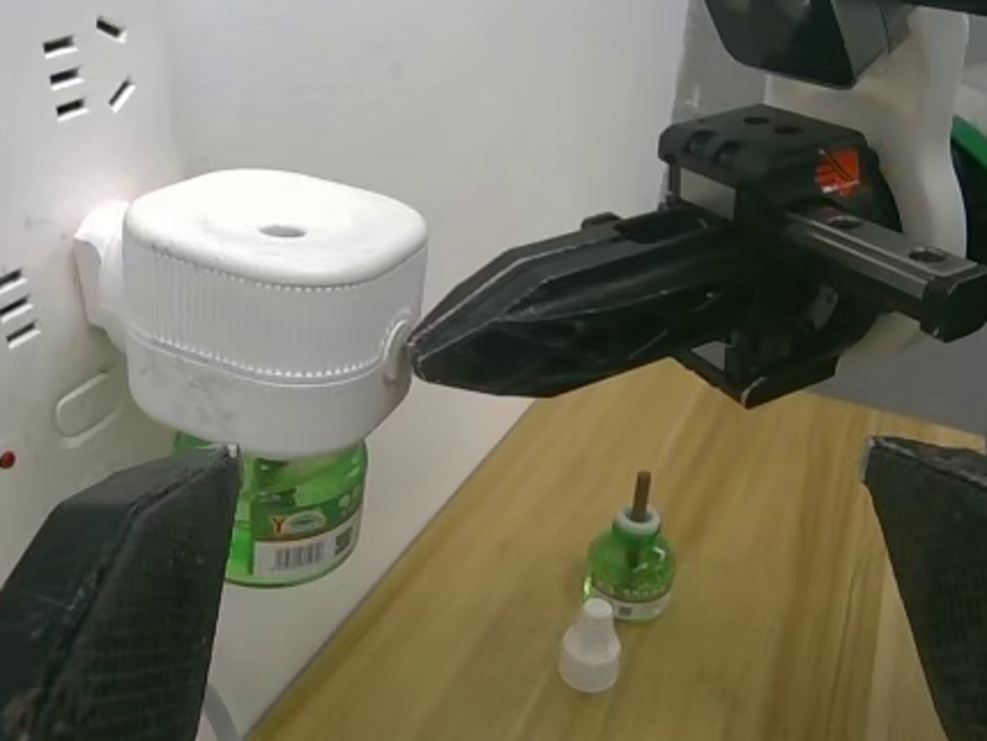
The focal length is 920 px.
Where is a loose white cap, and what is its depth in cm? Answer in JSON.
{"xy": [587, 647], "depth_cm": 40.2}
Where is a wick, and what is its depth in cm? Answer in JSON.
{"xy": [640, 495], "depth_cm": 42.3}
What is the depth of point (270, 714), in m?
0.379
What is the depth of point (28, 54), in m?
0.170
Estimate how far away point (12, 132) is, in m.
0.169
